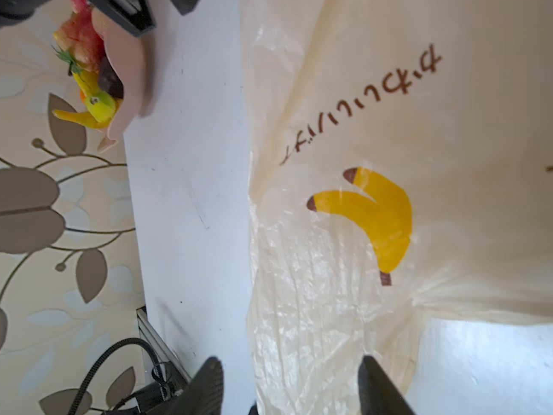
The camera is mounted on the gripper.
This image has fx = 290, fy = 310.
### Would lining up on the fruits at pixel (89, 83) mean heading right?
no

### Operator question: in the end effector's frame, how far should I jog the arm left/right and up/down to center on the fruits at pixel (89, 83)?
26.9 cm to the left, 5.9 cm up

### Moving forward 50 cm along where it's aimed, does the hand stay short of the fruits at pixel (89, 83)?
no

